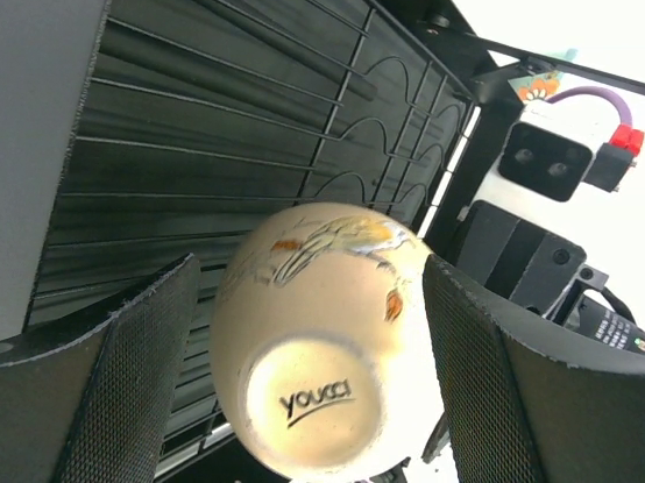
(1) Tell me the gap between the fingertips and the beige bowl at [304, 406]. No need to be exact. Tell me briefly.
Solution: Distance is 4 cm.
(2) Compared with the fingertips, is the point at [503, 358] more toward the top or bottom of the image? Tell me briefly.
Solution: The point at [503, 358] is nearer the bottom of the image than the fingertips.
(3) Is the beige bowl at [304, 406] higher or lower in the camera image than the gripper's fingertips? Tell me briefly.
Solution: In the camera image, the beige bowl at [304, 406] appears lower than the gripper's fingertips.
